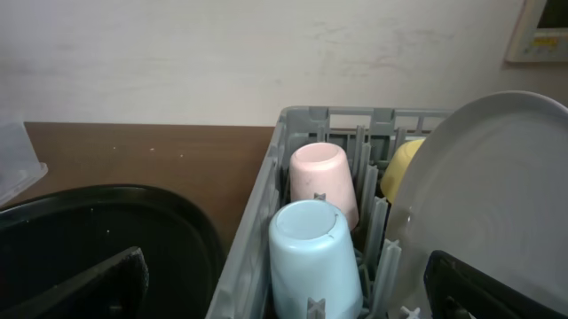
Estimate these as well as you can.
forward gap from fingertips along the tool axis to the pale plate located at 480,209:
3.9 inches
the dishwasher rack located at 293,133 sideways distance from gripper:
right 0.6 inches
left or right from the jaws to the yellow bowl located at 387,182:
right
gripper approach distance the yellow bowl located at 387,182:
8.5 inches
lateral correction for the pale plate located at 480,209:
right
